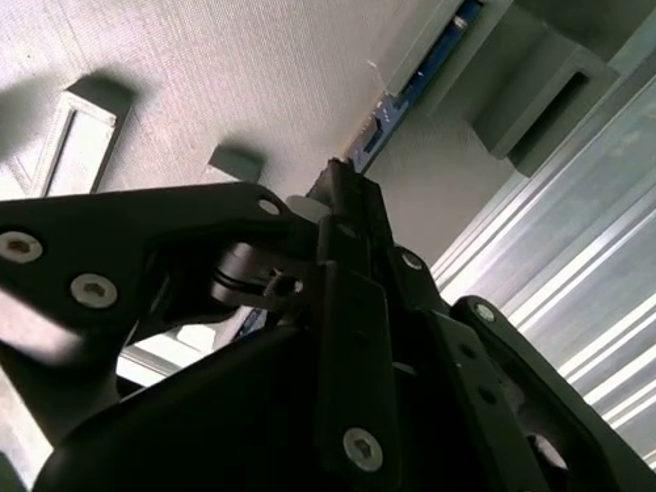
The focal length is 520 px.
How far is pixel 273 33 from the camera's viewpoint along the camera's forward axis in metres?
0.15

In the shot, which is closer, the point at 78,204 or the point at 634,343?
the point at 78,204

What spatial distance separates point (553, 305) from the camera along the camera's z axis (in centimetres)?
21.5

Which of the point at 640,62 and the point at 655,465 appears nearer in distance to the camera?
the point at 640,62

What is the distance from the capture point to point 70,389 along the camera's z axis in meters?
0.07

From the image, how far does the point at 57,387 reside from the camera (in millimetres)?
70

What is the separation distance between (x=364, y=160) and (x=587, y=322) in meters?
0.13

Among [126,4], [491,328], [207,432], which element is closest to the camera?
[207,432]

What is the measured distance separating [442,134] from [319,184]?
0.147 feet

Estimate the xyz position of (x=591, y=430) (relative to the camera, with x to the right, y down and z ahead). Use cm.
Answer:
(4.8, 3.4, 9.7)

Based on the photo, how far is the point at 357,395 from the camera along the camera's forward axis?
7.6 cm

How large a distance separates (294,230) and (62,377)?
61 millimetres

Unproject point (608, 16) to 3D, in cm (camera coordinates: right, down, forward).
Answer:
(8.1, -6.6, 15.0)

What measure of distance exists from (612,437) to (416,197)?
100 mm

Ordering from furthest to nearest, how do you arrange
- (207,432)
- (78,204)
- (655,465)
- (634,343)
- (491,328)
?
(655,465) > (634,343) > (491,328) > (78,204) > (207,432)

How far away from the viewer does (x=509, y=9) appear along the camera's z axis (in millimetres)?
148

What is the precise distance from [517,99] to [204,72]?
93mm

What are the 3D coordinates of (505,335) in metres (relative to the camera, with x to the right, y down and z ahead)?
(0.040, 0.020, 0.118)

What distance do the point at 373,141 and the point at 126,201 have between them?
8.3cm

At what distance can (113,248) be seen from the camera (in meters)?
0.08

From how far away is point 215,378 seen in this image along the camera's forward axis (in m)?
0.08

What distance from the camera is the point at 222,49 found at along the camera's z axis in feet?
0.50

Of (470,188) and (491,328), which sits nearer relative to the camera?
(491,328)
